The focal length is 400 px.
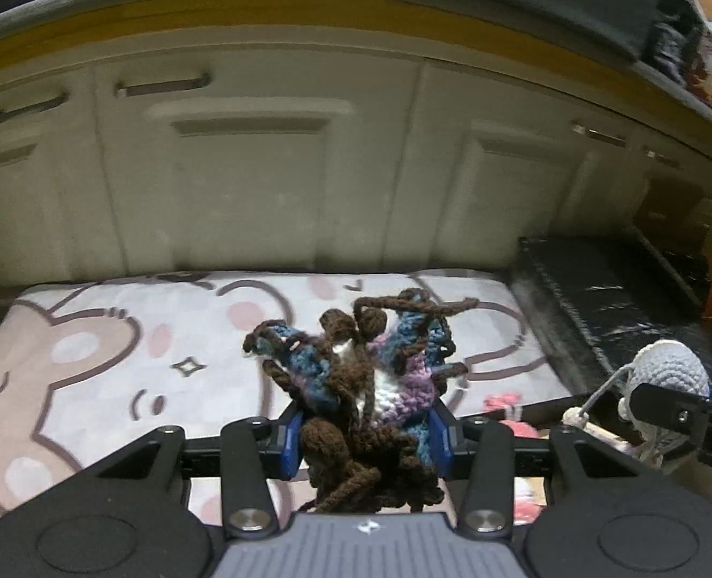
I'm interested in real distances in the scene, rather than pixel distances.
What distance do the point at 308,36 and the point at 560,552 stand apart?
1.314 feet

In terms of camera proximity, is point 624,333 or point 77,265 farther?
point 77,265

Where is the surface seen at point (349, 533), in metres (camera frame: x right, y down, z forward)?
(-0.001, 0.040, 0.057)

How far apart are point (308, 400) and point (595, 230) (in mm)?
626

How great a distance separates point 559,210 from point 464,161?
18.9 centimetres

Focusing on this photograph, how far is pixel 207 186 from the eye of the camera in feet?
1.40

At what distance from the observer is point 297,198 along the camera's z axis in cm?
46.3

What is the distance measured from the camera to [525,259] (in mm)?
519

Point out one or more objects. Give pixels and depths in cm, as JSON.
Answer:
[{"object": "cartoon-print mat", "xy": [117, 348], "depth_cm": 39.0}]

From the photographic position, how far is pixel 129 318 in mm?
423

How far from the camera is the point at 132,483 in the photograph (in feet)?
0.21

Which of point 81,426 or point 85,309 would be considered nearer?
point 81,426

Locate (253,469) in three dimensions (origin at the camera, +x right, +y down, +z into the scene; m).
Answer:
(-0.022, 0.038, 0.078)

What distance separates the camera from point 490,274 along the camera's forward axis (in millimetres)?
578

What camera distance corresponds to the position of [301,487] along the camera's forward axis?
308 millimetres

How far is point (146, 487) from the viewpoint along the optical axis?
0.213 feet

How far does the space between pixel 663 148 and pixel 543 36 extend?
1.088ft

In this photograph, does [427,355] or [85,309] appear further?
[85,309]
